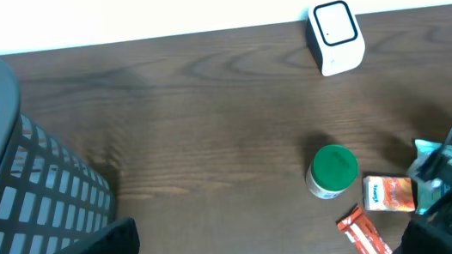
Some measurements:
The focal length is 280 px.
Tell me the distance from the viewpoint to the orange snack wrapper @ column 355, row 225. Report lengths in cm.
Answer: 45.1 centimeters
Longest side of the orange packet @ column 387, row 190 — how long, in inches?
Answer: 3.0 inches
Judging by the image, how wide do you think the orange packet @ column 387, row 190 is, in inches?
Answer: 2.1 inches
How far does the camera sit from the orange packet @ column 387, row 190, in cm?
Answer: 44.6 centimeters
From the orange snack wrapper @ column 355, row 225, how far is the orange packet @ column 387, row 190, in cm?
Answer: 7.7 centimeters
